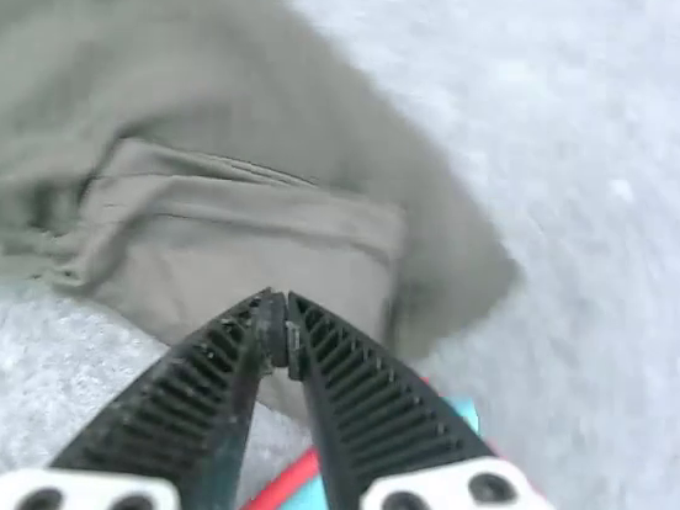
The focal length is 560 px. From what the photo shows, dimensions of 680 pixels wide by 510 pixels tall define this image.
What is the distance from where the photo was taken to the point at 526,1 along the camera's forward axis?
0.741 feet

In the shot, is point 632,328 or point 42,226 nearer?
point 42,226

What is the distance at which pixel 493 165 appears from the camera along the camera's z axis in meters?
0.244

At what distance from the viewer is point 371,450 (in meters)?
0.089

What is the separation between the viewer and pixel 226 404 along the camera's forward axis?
0.317ft

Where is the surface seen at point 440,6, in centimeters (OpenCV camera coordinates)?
(3.9, -9.8, 21.8)

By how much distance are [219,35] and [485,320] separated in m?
0.171

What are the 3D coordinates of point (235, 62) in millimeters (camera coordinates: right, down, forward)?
(-39, -72, 205)

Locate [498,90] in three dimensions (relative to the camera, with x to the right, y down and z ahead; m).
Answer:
(0.066, -0.069, 0.234)

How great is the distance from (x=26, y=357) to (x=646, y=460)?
0.315 m

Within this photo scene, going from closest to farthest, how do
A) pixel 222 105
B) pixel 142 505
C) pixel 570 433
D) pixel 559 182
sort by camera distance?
pixel 142 505 < pixel 222 105 < pixel 559 182 < pixel 570 433

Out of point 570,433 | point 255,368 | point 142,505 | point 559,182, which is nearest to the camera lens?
point 142,505

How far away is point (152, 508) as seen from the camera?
0.074m

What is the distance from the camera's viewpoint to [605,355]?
0.949 ft

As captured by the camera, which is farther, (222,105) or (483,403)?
(483,403)

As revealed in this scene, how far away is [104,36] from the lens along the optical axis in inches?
7.60

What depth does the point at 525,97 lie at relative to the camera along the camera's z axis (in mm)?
238

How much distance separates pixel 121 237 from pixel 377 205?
0.103 m

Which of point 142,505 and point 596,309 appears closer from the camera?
point 142,505

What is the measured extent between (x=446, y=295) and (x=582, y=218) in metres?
0.073

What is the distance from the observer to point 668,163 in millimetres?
266

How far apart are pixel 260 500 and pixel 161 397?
0.174 m
